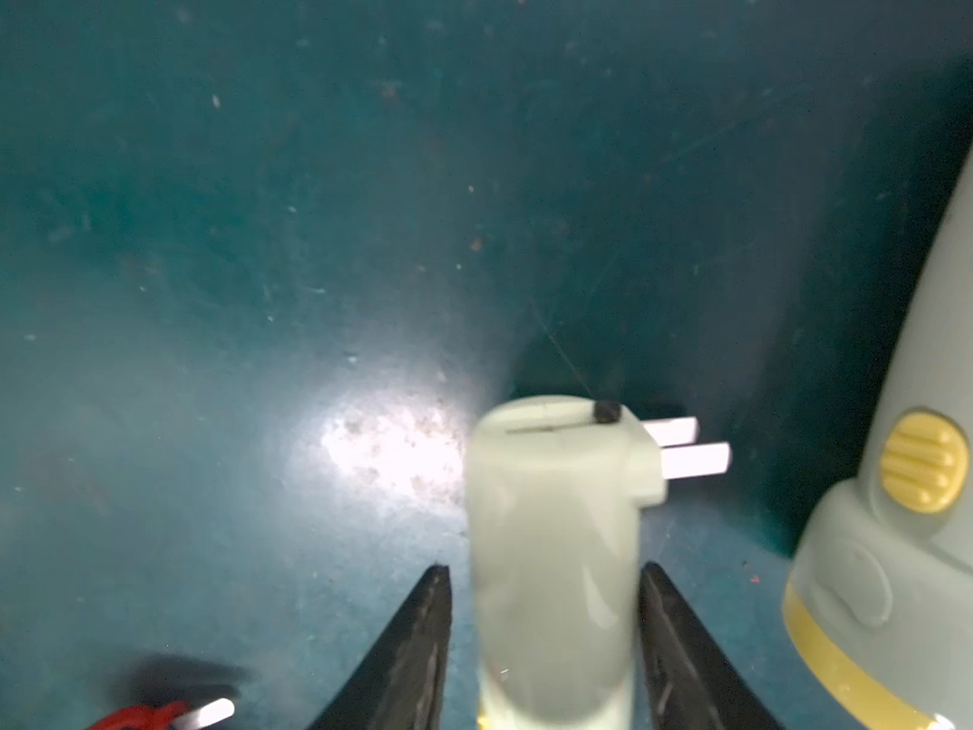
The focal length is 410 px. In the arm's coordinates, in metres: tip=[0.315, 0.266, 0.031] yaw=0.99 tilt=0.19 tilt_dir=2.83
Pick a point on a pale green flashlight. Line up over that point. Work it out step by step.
Pale green flashlight: pixel (546, 537)
Spot straight below the gripper: (533, 592)
Error right in the picture ≈ 0.003 m
Error up in the picture ≈ 0.021 m
Picture right, in the arm's axes = (cos(yaw), sin(yaw)) = (cos(0.99), sin(0.99)) = (0.549, 0.836)
Picture up, in the arm's axes = (-sin(yaw), cos(yaw)) = (-0.836, 0.549)
Move = error right × picture right + error up × picture up = 0.003 × (0.549, 0.836) + 0.021 × (-0.836, 0.549) = (-0.016, 0.014) m
New position = tip + move = (0.315, 0.266) + (-0.016, 0.014) = (0.299, 0.280) m
Length of the move = √((-0.016)² + 0.014²) = 0.021 m
Lined up before the move (within 0.02 m)? 0.021 ≥ 0.02, so no
